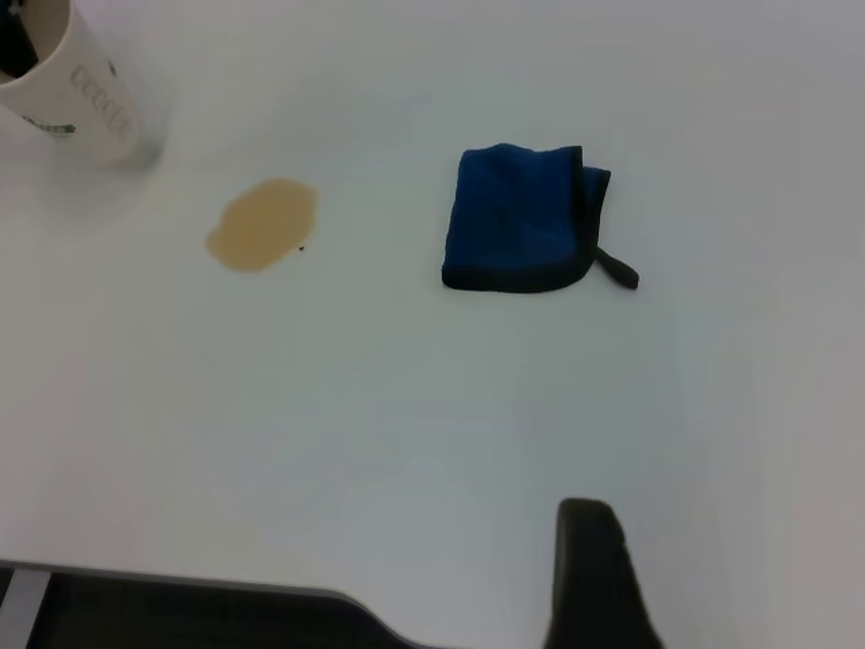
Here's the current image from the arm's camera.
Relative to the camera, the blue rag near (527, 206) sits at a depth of 59.6cm.
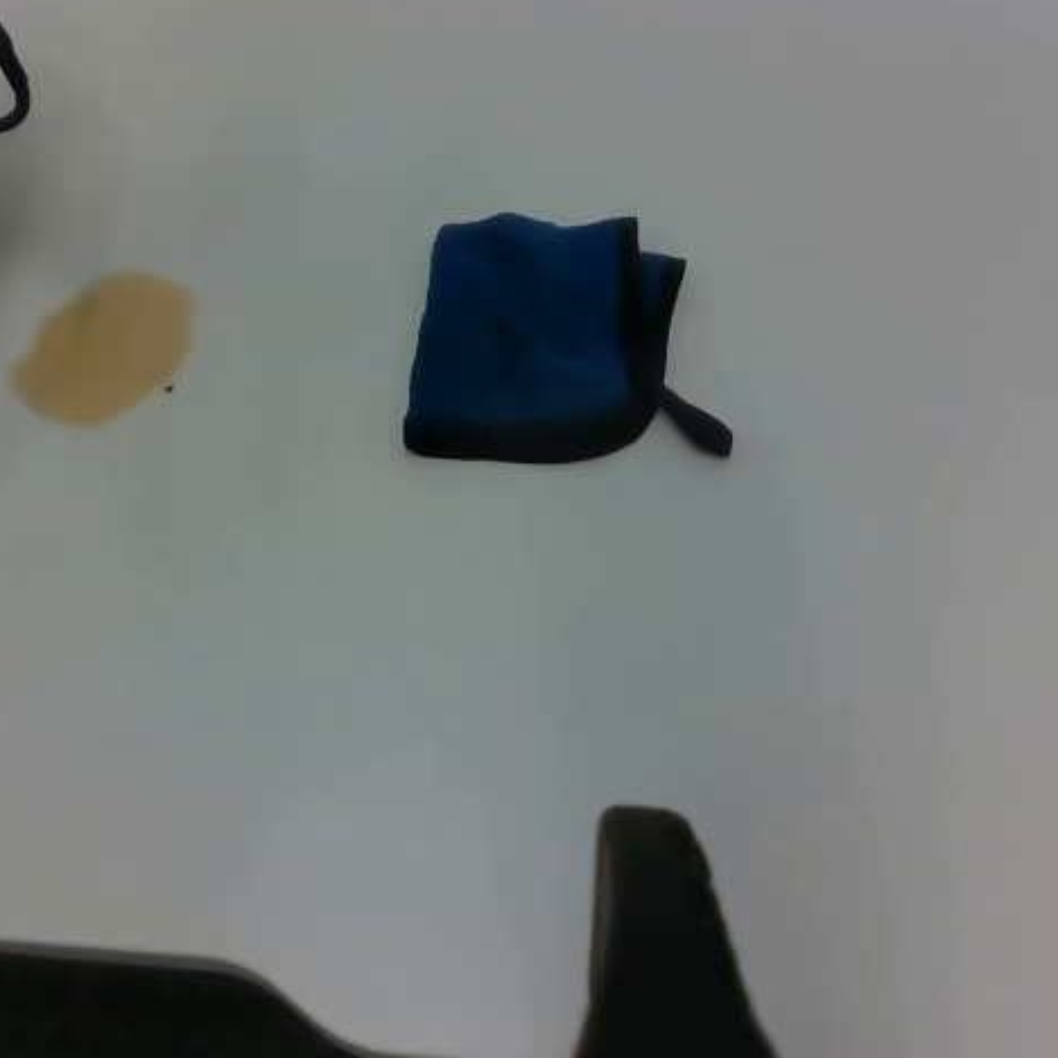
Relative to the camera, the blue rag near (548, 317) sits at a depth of 59.6cm.
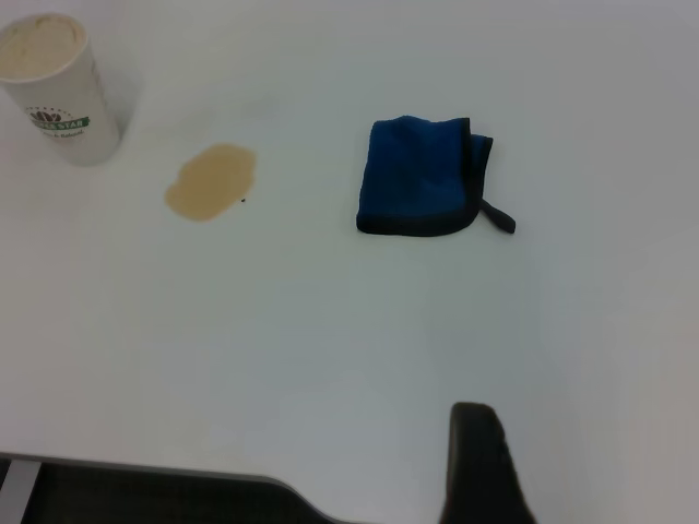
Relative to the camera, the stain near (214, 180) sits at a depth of 62.2cm.
